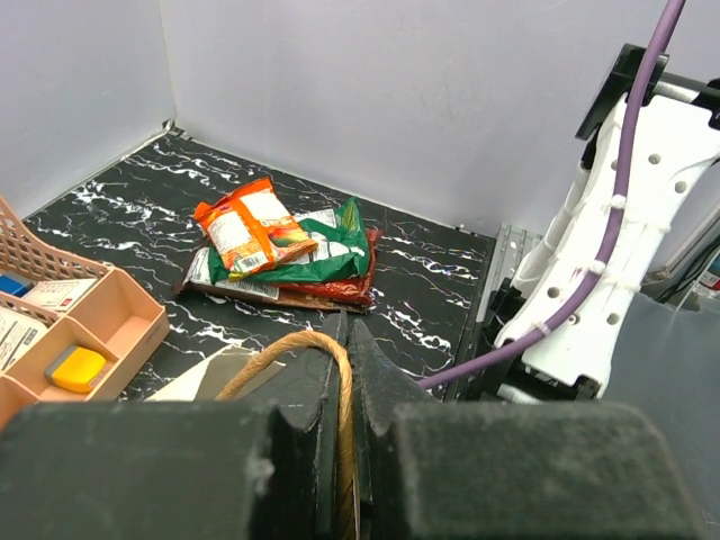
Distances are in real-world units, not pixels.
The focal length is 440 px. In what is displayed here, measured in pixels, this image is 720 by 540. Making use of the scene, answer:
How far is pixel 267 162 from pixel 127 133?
27.7 centimetres

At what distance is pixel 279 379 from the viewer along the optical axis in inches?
3.55

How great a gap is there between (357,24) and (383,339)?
1.647ft

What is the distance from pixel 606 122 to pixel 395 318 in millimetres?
408

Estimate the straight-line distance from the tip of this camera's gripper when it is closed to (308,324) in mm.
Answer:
473

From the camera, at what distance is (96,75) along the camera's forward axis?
0.762 m

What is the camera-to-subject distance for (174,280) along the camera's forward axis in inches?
25.29

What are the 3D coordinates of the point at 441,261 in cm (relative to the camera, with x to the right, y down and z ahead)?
(15.2, -2.0, 74.5)

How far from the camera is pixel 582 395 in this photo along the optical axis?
0.252 m

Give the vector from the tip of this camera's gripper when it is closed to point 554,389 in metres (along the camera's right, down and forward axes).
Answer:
(0.123, 0.051, 0.112)

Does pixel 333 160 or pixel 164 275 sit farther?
pixel 333 160

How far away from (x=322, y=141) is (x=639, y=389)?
67.1cm

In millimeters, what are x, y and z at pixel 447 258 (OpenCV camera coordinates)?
(163, -26, 754)

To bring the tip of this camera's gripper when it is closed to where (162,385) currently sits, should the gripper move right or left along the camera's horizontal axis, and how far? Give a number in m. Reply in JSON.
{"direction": "left", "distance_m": 0.224}

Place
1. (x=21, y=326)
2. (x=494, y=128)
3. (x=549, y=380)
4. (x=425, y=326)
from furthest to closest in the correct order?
(x=494, y=128) > (x=425, y=326) > (x=21, y=326) > (x=549, y=380)

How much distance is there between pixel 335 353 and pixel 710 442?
26.71 inches

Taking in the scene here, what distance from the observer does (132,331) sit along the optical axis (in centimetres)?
56.6

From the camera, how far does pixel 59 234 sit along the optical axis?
681 millimetres

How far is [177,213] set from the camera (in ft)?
2.465

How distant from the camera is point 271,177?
864mm

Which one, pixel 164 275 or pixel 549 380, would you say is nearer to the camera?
pixel 549 380

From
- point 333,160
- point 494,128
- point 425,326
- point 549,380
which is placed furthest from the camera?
point 333,160

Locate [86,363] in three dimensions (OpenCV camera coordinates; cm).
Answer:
(-28.9, 9.9, 47.5)

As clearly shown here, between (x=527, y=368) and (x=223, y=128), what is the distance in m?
0.858

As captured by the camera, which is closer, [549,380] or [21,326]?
[549,380]

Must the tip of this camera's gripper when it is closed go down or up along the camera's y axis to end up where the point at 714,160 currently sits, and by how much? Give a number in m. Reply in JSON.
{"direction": "up", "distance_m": 0.084}

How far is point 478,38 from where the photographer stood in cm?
64.9
